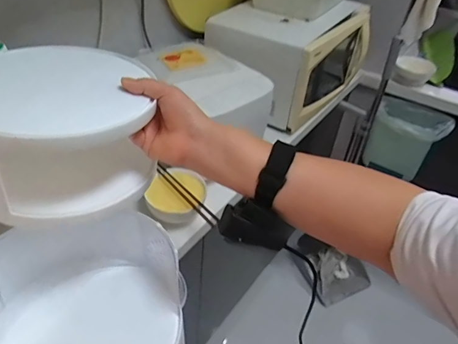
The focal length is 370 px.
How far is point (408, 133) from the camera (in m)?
1.229
